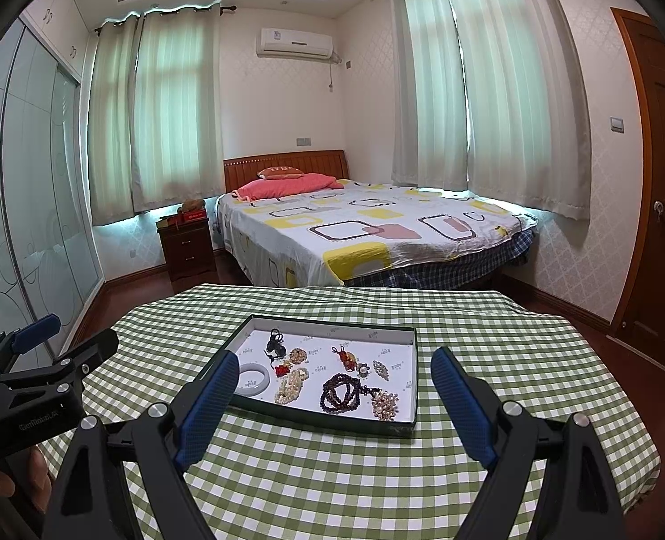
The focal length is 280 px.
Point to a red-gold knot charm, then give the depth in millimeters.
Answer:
(346, 357), 459 millimeters

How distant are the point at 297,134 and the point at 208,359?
280.1 centimetres

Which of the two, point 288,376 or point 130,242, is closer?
point 288,376

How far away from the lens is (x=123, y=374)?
1.326 feet

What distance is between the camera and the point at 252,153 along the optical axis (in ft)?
8.331

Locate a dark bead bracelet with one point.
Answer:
(342, 392)

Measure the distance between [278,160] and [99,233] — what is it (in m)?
1.978

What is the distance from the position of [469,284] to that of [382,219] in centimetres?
50.2

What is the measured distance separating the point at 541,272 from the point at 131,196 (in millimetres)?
3259

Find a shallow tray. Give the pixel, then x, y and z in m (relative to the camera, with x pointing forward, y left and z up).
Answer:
(324, 423), at (0.320, 0.011, -0.201)

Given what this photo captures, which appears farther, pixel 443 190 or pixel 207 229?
pixel 207 229

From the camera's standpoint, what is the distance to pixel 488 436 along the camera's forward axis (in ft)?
0.204

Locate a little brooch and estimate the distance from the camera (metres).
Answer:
[381,369], 0.426 metres

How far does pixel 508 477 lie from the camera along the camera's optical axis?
43mm

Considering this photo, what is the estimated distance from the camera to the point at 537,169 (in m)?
1.214

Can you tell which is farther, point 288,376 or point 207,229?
point 207,229

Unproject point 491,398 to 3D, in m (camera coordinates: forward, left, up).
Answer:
(0.076, -0.055, -0.044)

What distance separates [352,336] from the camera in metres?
0.504

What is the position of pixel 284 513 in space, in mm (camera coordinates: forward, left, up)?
(207, 53, -264)

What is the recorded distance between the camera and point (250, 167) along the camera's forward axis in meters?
2.504

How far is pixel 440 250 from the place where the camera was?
37.99 inches

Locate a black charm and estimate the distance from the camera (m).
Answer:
[275,342], 0.506 m
